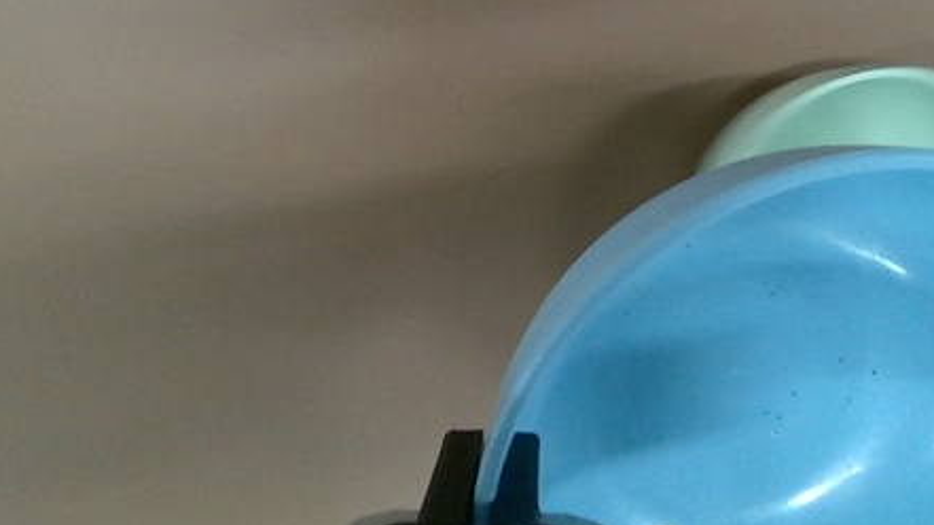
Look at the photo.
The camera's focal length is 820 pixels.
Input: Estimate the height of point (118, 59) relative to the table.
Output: 0.0 cm
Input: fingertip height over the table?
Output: 18.8 cm
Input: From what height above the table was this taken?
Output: 31.7 cm
